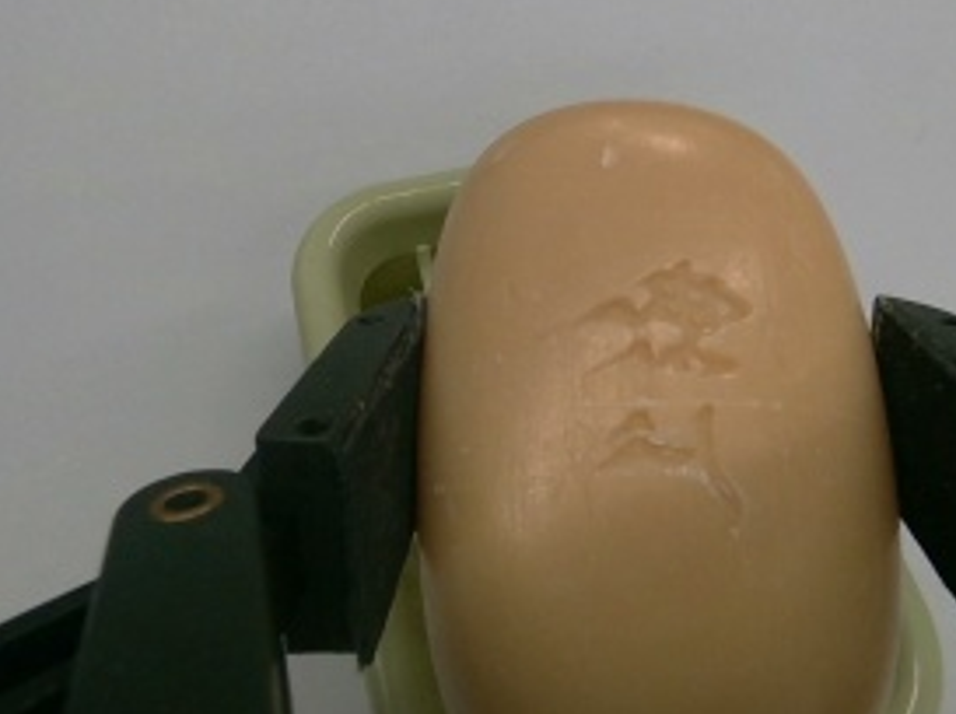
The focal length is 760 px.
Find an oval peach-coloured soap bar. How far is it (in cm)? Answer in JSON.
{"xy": [660, 561], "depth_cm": 7.2}
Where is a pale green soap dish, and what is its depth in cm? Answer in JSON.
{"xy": [362, 264], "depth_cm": 14.7}
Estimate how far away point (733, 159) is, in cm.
9.2
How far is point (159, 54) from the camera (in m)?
0.203
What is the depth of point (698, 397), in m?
0.078
